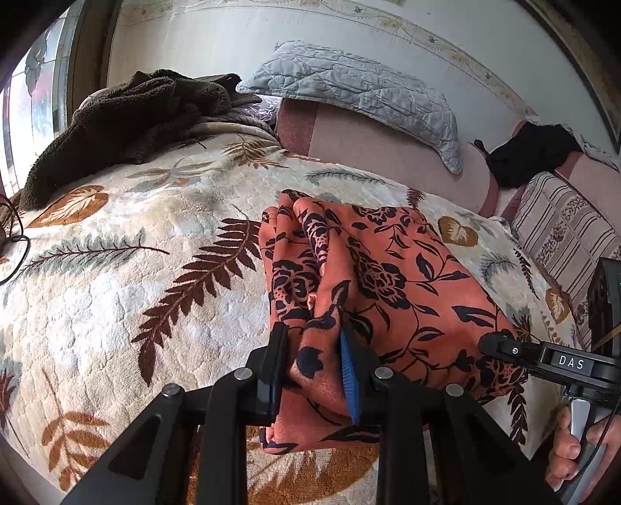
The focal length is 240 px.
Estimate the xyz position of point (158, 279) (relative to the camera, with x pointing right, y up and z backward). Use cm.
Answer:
(-13.7, -1.1, -18.5)

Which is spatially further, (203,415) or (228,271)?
(228,271)

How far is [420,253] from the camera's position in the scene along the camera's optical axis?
0.25 m

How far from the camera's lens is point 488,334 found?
16.1 centimetres

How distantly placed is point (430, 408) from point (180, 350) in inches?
6.42

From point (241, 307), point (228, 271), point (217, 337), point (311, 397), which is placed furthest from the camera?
point (228, 271)

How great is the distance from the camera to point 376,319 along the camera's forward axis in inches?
6.15

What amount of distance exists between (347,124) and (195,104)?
40.1cm

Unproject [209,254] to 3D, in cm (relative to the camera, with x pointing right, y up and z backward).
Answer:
(-10.1, 1.3, -22.6)

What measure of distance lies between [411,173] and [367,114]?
0.738 ft

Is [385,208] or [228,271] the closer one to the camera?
[228,271]

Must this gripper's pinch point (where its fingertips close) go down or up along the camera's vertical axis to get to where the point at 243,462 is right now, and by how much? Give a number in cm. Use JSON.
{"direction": "down", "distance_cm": 1.6}

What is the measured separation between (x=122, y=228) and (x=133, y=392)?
0.636 ft

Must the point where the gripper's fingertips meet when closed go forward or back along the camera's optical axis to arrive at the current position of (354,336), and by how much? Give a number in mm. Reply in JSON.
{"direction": "back", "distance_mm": 25}

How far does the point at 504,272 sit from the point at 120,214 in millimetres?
693

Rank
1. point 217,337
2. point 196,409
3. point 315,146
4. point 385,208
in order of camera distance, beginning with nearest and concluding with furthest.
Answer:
point 196,409, point 217,337, point 385,208, point 315,146

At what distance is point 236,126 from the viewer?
48.7 centimetres

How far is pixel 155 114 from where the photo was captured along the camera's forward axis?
1.124 ft

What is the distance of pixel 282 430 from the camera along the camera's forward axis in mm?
104

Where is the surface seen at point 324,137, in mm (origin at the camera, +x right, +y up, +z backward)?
(40, 343, -564)

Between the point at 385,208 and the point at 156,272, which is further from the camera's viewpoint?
the point at 385,208

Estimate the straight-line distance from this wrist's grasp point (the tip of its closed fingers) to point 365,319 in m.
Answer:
0.04

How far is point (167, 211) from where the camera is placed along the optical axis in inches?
9.16

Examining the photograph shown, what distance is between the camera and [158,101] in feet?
1.07

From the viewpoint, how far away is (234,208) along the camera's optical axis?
0.993 ft

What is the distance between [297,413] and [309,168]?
47.8cm

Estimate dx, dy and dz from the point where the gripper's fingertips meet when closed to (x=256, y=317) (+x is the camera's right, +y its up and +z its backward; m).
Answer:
(-0.045, -0.008, -0.068)
